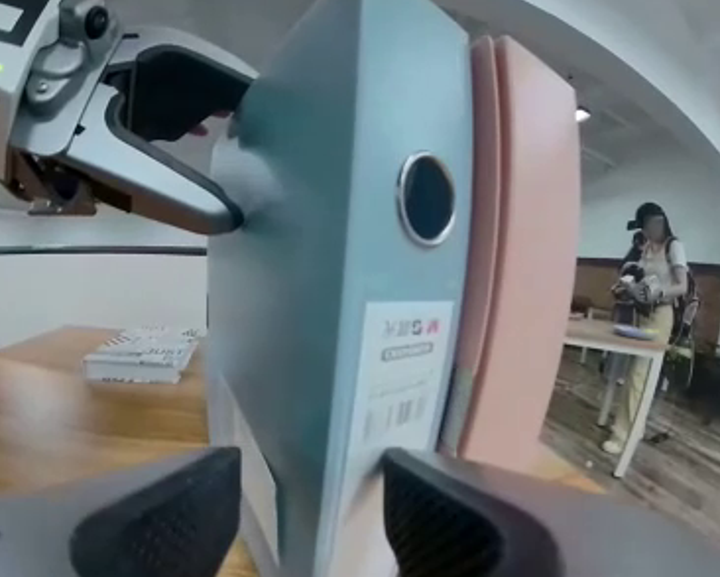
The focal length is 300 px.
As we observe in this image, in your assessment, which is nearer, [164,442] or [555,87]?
[555,87]

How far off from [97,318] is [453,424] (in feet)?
3.00

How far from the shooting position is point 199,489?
70 millimetres

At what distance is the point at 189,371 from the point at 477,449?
0.52m

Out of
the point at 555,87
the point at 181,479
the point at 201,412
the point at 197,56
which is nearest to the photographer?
the point at 181,479

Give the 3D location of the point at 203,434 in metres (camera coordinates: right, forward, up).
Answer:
(-0.186, 0.304, -0.179)

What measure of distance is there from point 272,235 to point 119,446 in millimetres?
324

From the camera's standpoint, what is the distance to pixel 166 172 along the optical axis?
0.11 m

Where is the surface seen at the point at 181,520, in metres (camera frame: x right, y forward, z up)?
(-0.047, 0.059, -0.065)

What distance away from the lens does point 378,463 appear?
0.336ft

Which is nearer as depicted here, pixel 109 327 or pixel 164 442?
pixel 164 442

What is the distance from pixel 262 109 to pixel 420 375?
5.52 inches

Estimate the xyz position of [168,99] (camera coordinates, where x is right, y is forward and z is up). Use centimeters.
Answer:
(-12.2, 15.4, 12.9)

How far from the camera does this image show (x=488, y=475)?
77 millimetres

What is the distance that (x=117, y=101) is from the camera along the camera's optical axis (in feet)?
0.34

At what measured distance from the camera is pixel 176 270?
26.59 inches

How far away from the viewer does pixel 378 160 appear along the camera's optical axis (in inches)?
3.66

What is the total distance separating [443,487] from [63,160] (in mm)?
188

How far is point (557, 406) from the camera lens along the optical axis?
2.32 m

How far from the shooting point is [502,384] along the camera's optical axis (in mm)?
113

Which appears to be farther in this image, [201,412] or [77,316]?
[77,316]

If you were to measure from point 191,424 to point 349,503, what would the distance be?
0.32 m

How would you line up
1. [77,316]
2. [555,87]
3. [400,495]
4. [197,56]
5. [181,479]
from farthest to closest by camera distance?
1. [77,316]
2. [197,56]
3. [555,87]
4. [400,495]
5. [181,479]
